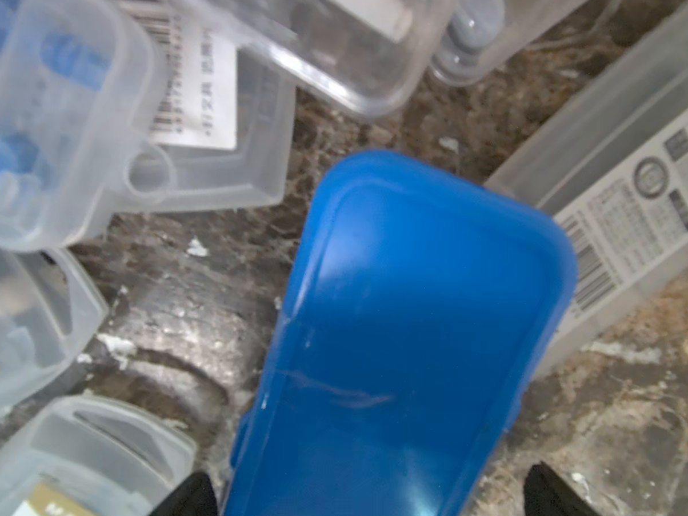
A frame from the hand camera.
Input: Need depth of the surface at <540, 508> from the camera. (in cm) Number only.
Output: 8.2
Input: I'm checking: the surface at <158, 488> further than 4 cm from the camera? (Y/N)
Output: Y
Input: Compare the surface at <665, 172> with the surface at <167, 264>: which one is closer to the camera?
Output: surface at <665, 172>
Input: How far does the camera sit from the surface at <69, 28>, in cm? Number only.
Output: 6.6
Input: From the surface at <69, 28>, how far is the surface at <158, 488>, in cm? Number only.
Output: 9.3
